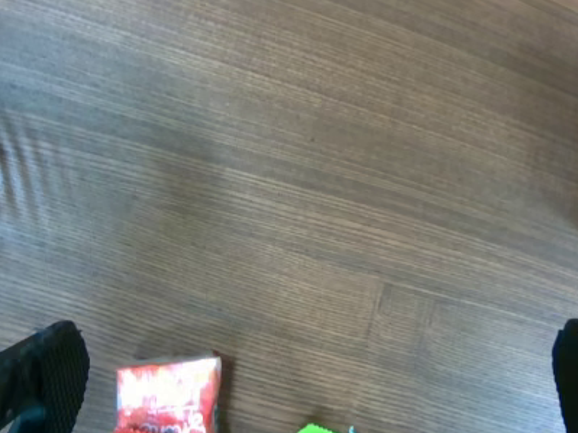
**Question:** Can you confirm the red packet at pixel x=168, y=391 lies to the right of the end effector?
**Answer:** No.

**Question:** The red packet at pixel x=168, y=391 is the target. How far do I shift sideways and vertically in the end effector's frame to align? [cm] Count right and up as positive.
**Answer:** -7.7, -12.7

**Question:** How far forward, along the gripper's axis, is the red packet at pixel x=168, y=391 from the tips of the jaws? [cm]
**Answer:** 9.4

